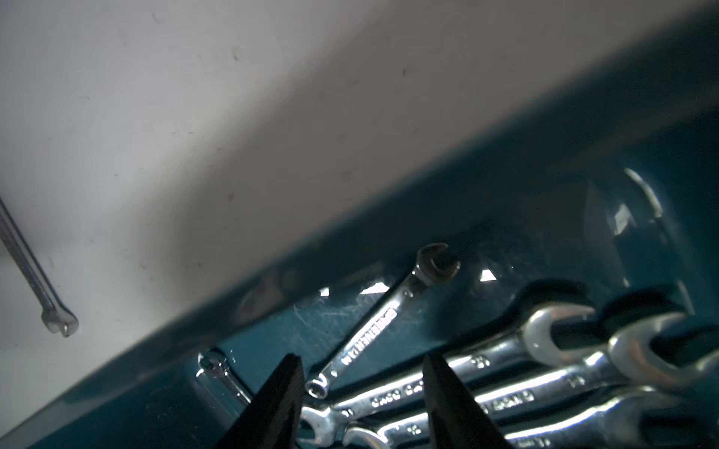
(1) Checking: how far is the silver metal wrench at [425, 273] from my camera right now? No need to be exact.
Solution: about 9 centimeters
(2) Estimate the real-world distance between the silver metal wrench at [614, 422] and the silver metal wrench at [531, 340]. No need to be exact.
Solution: about 5 centimeters
